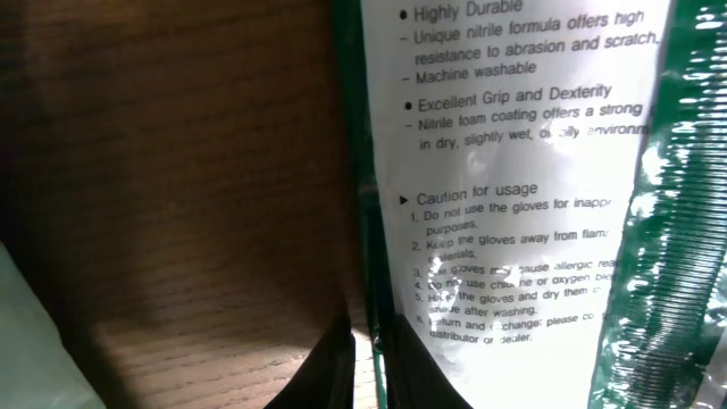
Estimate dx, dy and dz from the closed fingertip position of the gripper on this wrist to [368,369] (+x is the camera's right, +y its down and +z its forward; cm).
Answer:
(0.2, 1.0, 0.2)

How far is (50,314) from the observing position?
79 millimetres

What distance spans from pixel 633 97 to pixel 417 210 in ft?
0.17

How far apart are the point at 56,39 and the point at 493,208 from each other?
89 millimetres

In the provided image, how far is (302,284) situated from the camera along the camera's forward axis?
3.41 inches

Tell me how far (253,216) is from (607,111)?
0.255 ft

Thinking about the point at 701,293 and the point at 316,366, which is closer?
the point at 316,366

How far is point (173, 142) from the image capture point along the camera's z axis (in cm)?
7.2

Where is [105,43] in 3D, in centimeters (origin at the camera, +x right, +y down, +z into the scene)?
(-4.6, -2.9, 6.5)

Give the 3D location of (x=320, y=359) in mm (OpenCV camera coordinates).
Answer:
(-8, 29, 69)

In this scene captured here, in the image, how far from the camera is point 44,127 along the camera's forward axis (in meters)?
0.07

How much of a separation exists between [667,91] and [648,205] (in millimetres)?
26

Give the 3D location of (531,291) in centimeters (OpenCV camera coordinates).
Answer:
(4.0, 2.1, 8.9)

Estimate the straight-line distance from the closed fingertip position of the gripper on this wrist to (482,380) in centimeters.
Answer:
3.5

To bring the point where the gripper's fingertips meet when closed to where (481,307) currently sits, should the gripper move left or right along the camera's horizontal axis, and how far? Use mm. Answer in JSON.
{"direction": "right", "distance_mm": 29}

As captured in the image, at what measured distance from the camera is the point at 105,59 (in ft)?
0.21

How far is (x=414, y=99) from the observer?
72 mm

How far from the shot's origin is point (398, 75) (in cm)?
7.1

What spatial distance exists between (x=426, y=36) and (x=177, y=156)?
53 mm

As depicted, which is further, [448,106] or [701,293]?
[701,293]

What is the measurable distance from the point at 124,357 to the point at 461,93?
0.315 feet

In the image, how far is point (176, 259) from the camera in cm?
8.0

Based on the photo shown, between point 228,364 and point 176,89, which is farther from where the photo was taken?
point 228,364

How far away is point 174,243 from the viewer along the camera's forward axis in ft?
0.26
